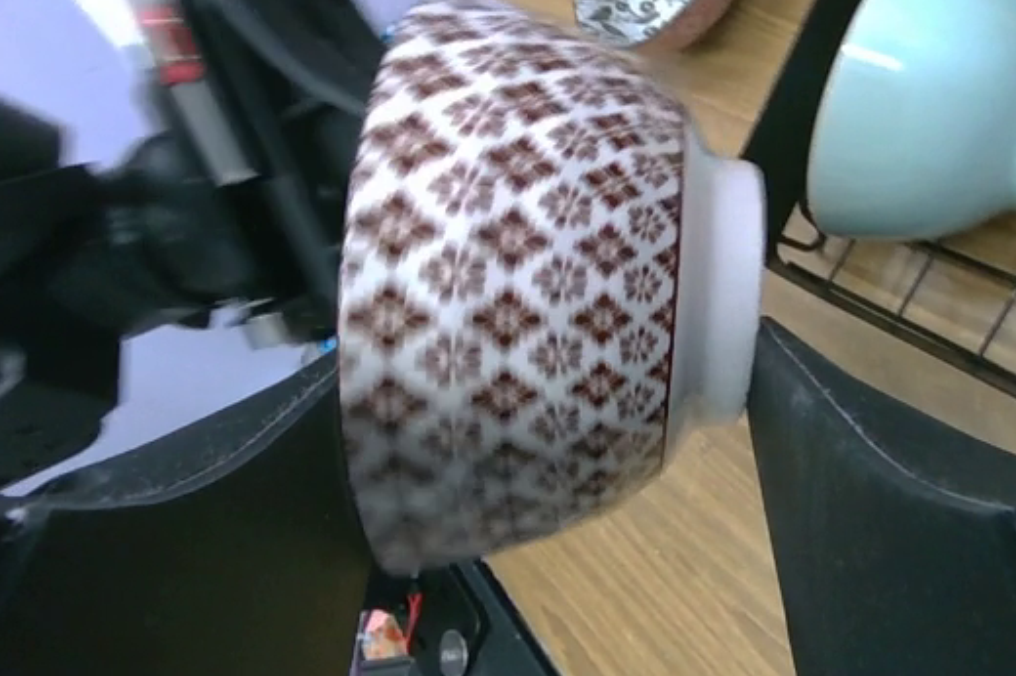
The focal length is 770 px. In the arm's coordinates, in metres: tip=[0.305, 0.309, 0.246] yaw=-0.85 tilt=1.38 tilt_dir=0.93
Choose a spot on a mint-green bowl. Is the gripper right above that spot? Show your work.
Mint-green bowl: at (950, 84)
Spot straight below the gripper: (1009, 445)
Offset right in the image ~ 0.044 m (measured parallel to the ground, though from here the point appears left of the landing spot)
Offset up in the image ~ 0.089 m
Image right, in the arm's axes = (cos(yaw), sin(yaw)) = (cos(-0.85), sin(-0.85)) = (0.660, -0.751)
Image up, in the arm's axes = (-sin(yaw), cos(yaw)) = (0.751, 0.660)
Move = offset right * image right + offset up * image up = 0.044 * (0.660, -0.751) + 0.089 * (0.751, 0.660) = (0.096, 0.026) m
Goal = tip + move = (0.305, 0.309) + (0.096, 0.026) = (0.401, 0.335) m
Length of the move = sqrt(0.096**2 + 0.026**2) = 0.099 m
Lined up (within 0.02 m)? 0.099 >= 0.02, so no
